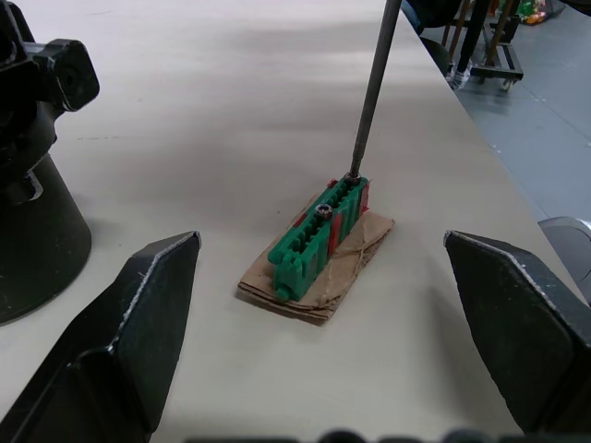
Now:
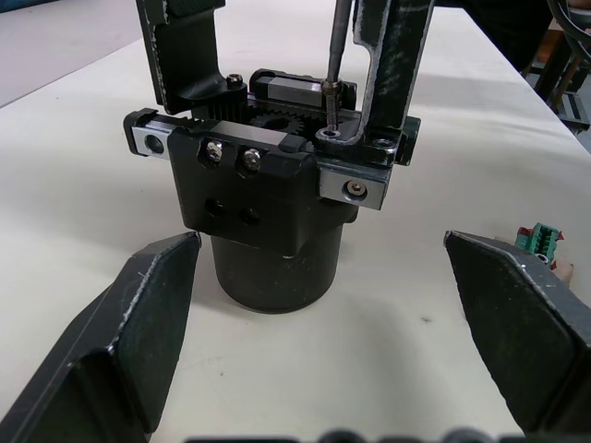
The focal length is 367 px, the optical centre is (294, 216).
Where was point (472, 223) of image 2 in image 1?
[281, 181]
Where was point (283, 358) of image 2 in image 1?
out of view
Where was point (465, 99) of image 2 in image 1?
[331, 41]
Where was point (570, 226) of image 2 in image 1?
[401, 173]
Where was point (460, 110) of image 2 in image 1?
[320, 53]
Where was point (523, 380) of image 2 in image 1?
on the gripper
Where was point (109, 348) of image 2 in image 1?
on the gripper
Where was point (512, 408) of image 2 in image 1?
on the gripper
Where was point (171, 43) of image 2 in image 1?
out of view
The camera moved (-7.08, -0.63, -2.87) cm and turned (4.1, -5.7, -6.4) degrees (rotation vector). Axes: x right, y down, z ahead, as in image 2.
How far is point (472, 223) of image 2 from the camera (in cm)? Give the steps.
In image 1: (281, 181)
Lens distortion: small
Without the rotation = (281, 181) rotated by (-4.1, 5.7, 6.4) degrees = (320, 208)
Parallax in x = 320 - 472 = -152 px
Pixels from centre = 320 - 294 = 26 px
Depth = (focal length · move right - pixels from centre · move ahead) / parallax = (367 · (-7.08) - 26 · (-2.87)) / (-152) = (-2598.36 - (-74.62)) / (-152) = -2523.74 / (-152) = 16.6 cm
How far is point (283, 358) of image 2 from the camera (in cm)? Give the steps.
In image 1: out of view, so can't triangulate
Depth ≈ 11.0 cm
